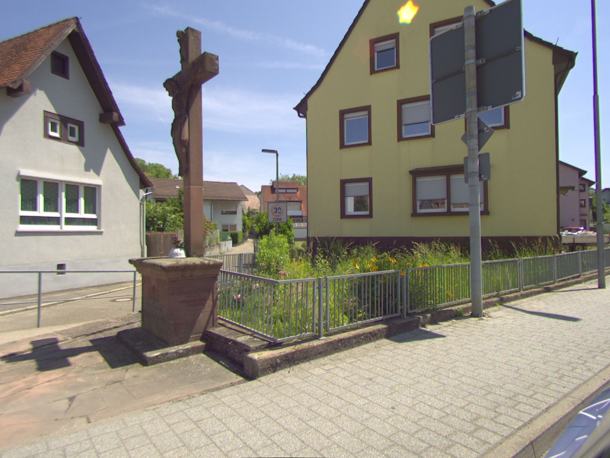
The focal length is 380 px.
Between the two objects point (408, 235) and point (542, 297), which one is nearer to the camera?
point (542, 297)

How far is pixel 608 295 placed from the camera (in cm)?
800

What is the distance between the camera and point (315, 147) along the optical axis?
16555 mm

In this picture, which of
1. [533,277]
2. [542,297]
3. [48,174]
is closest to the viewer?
[542,297]

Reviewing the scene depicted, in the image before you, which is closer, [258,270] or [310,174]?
[258,270]

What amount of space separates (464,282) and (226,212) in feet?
176

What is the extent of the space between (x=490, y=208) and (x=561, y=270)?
14.3ft

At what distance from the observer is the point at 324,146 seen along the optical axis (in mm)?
16346

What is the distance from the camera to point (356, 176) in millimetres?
15719

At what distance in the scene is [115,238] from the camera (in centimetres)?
1485

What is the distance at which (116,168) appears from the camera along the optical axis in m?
14.9

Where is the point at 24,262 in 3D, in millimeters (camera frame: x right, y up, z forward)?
(-8926, -1018, 11650)

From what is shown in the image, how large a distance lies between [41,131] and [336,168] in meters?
10.9

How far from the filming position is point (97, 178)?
14130 millimetres

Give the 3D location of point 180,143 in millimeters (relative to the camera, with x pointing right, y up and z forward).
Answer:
(-1550, 1026, 4649)

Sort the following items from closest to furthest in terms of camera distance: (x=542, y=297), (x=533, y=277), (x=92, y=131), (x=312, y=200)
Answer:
(x=542, y=297)
(x=533, y=277)
(x=92, y=131)
(x=312, y=200)

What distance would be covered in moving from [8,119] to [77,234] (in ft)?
13.5

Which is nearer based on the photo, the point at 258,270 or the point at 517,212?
the point at 258,270

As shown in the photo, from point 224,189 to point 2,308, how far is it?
49664mm

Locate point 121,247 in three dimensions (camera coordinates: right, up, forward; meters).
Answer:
(-7.50, -0.74, 15.08)

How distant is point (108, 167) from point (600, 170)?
51.6 ft

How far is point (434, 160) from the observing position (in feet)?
47.1

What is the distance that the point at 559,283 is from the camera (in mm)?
8928
